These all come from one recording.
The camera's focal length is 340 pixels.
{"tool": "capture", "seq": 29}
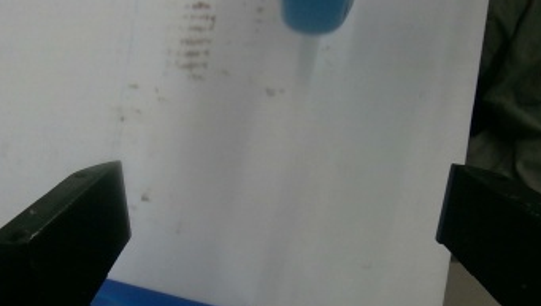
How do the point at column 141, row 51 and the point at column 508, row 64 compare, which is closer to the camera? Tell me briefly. The point at column 141, row 51 is the nearer one.
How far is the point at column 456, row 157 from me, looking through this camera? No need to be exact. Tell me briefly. Looks like 283 millimetres.
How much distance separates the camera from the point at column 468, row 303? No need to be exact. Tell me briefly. Somewhere near 877 millimetres.
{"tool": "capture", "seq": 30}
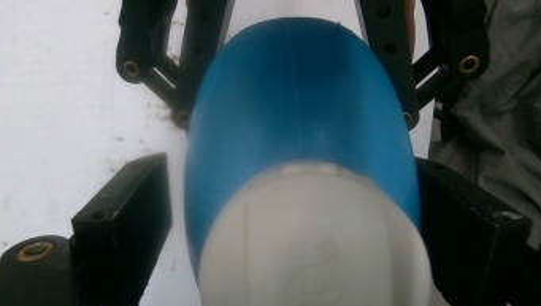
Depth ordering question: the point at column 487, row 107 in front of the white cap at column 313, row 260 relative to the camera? no
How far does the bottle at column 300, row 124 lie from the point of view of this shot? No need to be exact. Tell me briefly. It's about 52 millimetres away.
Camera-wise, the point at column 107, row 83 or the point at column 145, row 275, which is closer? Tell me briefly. The point at column 145, row 275, it seems.
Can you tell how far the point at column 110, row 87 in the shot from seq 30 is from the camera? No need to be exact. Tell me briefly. I'd say 332 millimetres.
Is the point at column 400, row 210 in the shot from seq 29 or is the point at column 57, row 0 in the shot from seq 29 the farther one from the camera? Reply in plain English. Farther: the point at column 57, row 0 in the shot from seq 29
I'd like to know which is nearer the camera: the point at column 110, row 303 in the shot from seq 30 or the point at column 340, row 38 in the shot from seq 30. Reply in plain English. The point at column 340, row 38 in the shot from seq 30, by the look of it.
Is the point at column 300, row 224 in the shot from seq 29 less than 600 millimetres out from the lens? yes
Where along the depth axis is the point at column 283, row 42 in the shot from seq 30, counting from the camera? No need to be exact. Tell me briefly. Looks like 68 millimetres.
